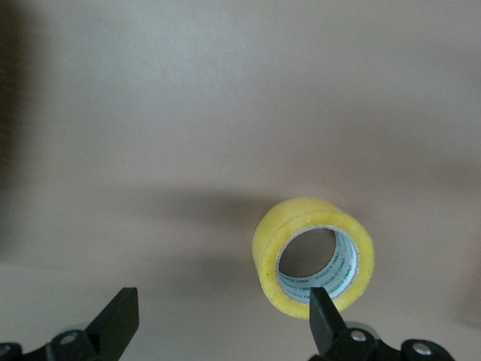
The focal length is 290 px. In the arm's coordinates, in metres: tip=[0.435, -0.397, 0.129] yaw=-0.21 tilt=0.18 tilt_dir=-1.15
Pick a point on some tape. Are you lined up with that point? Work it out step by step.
Tape: pixel (344, 277)
Going straight down, the gripper lands at: (218, 216)
Error right in the image ≈ 0.115 m
Error up in the image ≈ -0.052 m
Image right, in the arm's axes = (cos(yaw), sin(yaw)) = (cos(-0.21), sin(-0.21)) = (0.978, -0.208)
Image up, in the arm's axes = (-sin(yaw), cos(yaw)) = (0.208, 0.978)
Move = error right × image right + error up × image up = 0.115 × (0.978, -0.208) + (-0.052) × (0.208, 0.978) = (0.102, -0.075) m
Goal = tip + move = (0.435, -0.397) + (0.102, -0.075) = (0.537, -0.472) m
Distance to move = √(0.102² + (-0.075)²) = 0.127 m
Lined up (within 0.02 m)? 0.127 ≥ 0.02, so no
